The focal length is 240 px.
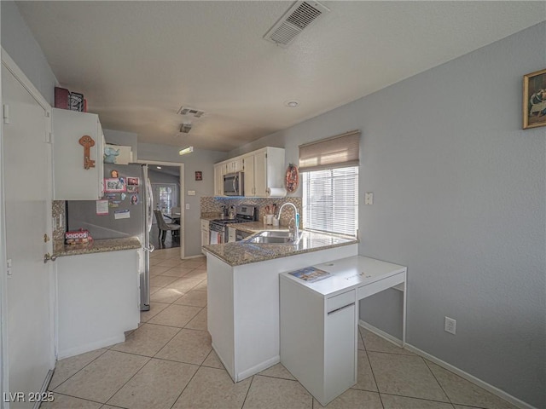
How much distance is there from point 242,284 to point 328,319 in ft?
2.13

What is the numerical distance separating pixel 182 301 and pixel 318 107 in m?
2.96

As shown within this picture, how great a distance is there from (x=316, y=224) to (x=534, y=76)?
232 centimetres

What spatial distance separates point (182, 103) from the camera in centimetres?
271

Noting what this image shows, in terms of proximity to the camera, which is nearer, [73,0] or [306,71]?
[73,0]

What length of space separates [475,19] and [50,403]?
3.60 m

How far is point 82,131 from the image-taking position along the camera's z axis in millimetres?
2025

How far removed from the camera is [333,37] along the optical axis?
1605 millimetres

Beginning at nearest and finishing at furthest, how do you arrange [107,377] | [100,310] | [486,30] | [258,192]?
[486,30]
[107,377]
[100,310]
[258,192]

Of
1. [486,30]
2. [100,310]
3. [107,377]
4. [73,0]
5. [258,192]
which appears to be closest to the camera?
[73,0]

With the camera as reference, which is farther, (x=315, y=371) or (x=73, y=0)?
(x=315, y=371)

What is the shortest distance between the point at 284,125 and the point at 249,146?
1.34 meters

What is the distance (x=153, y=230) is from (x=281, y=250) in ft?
26.4

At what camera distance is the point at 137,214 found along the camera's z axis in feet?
9.00

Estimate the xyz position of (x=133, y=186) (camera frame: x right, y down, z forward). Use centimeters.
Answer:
(-157, -21, 272)

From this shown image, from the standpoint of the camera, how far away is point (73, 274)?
2051 mm

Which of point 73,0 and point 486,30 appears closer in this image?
point 73,0

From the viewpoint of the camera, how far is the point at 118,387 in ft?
5.64

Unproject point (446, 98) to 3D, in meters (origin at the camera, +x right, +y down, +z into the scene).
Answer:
(1.36, -0.83, 1.89)

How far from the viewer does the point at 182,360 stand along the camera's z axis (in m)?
2.00

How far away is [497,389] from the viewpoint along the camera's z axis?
164 cm

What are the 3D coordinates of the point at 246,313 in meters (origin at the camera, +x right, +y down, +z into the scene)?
(-0.20, 0.83, 1.83)

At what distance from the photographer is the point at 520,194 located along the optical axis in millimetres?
1542
